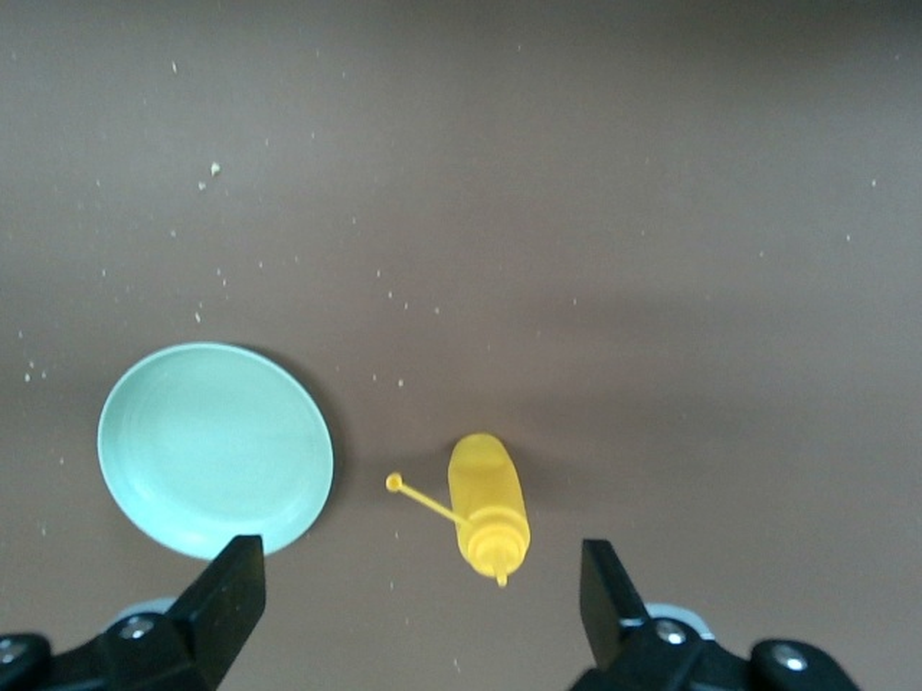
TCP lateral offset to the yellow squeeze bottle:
right: 0.028 metres
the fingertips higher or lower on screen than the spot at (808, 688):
higher
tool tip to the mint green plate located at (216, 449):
0.392 metres
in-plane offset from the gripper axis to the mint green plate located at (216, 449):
left: 0.206 metres, down: 0.069 metres
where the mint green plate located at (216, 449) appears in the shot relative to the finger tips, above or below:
above
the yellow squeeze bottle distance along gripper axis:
0.196 metres
